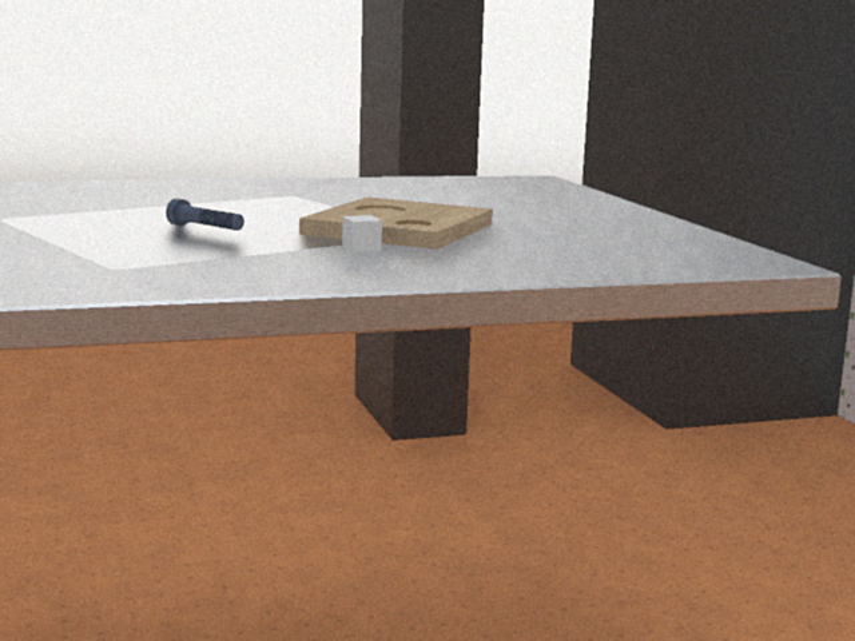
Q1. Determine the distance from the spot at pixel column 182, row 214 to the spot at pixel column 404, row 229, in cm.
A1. 20.6 cm

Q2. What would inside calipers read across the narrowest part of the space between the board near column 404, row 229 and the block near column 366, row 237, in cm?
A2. 0.9 cm

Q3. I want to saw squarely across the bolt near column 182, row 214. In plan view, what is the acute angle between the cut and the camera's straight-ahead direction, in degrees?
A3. 36 degrees

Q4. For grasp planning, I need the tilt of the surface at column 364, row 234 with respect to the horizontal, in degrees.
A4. 90 degrees

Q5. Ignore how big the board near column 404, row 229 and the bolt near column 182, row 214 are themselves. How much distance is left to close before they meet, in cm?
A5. 4.8 cm

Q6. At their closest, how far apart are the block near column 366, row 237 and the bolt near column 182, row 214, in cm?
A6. 9.5 cm

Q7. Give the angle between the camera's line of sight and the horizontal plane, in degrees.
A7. 14 degrees

